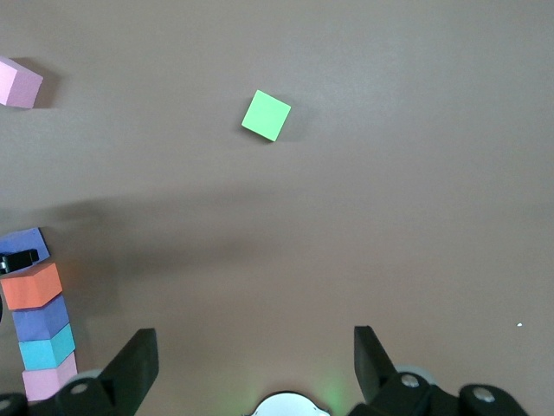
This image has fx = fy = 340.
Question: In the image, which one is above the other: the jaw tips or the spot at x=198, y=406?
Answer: the jaw tips

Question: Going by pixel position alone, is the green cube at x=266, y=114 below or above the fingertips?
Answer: above

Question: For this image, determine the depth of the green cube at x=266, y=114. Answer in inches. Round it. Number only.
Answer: 21

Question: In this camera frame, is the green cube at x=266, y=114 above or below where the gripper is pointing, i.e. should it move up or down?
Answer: up

